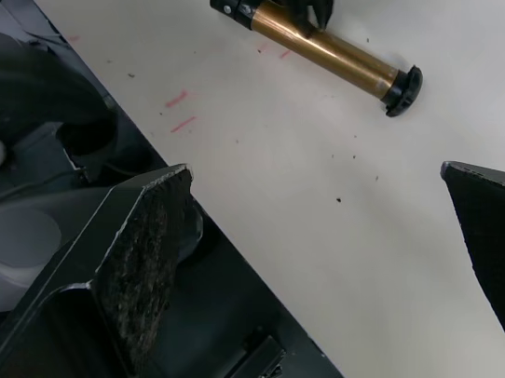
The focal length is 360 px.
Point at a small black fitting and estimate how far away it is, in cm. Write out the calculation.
Position in the image: (403, 93)
Opposite edges: (388, 116), (417, 68)
Span in the image = sqrt((417 - 388)^2 + (116 - 68)^2) = 56 px
Real span: about 4.3 cm
Distance = focal length * real span / span in the image = 360 * 4.3 / 56 = 27.6 cm
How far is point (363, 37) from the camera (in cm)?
31.4
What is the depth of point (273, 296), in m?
0.264
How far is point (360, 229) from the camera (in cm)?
27.1
